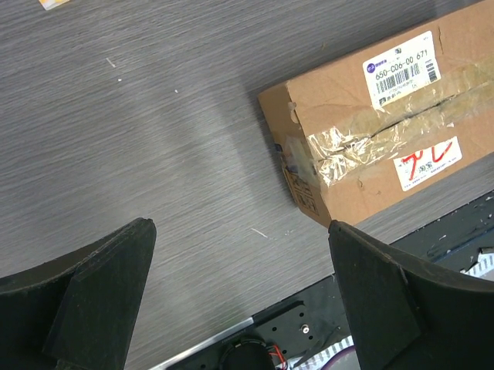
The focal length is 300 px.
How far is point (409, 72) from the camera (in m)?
0.274
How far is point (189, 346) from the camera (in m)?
0.375
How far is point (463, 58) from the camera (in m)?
0.284
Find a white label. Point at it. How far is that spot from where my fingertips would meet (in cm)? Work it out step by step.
Where the fingertips would meet: at (240, 223), depth ≈ 14.9 cm
White label: at (407, 67), depth ≈ 27.2 cm
Ahead = object depth - fingertip depth = 27.2 - 14.9 = 12.3 cm
Right of the fingertips ≈ 14.8 cm
Down from the fingertips ≈ -12.7 cm
Distance = √(ahead² + right² + down²) = √(12.3² + 14.8² + (-12.7)²) = 23.1 cm
